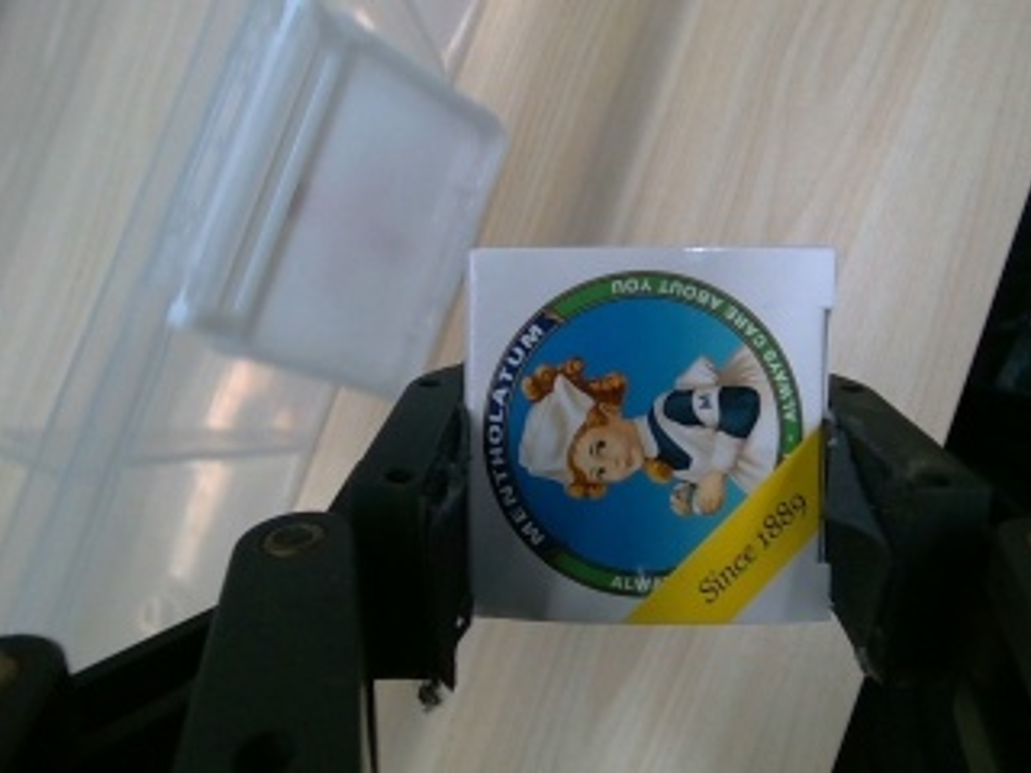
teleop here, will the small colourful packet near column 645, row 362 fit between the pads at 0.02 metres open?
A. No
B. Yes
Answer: A. No
